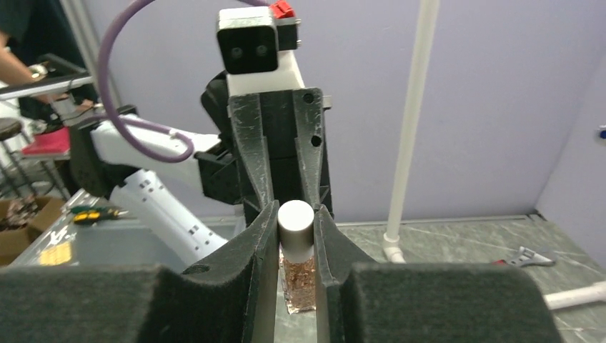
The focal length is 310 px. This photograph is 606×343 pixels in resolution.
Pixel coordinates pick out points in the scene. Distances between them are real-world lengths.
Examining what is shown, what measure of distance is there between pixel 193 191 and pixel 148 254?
0.591ft

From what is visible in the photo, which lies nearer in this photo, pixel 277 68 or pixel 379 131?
pixel 277 68

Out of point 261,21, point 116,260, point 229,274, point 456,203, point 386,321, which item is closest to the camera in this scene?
point 386,321

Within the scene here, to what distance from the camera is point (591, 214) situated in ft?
2.190

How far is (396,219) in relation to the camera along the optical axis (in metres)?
0.642

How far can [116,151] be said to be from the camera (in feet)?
1.334

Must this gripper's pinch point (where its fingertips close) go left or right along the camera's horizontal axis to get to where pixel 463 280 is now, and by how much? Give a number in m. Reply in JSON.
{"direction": "right", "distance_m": 0.022}

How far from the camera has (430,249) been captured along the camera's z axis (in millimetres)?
705

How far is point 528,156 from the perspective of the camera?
753 mm

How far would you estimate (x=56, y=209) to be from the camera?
4.167ft

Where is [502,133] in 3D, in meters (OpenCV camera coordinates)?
(0.454, -0.084, 0.720)

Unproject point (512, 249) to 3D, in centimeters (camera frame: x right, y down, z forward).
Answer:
(46.1, 18.0, 69.3)

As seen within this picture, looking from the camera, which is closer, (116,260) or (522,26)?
(522,26)

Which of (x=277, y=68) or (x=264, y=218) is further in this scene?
(x=277, y=68)

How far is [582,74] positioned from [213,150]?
77.5 centimetres

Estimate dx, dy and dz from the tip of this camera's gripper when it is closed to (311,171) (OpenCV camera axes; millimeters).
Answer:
(8, -18, 46)

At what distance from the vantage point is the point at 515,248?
0.699 m

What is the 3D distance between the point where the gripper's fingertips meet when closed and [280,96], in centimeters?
10.3

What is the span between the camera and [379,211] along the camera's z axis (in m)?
0.824

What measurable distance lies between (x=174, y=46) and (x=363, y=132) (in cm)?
43.1

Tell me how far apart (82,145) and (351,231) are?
576 millimetres

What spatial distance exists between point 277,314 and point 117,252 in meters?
0.423

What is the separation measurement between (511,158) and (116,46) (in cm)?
91.3

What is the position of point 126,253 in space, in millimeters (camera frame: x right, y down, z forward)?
(-426, 194, 719)

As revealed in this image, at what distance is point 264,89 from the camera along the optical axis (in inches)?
9.12

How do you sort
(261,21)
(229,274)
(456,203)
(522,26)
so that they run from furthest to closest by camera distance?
(456,203) → (522,26) → (261,21) → (229,274)

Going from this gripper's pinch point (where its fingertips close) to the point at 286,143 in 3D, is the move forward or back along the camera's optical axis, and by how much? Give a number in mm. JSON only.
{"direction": "forward", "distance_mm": 75}
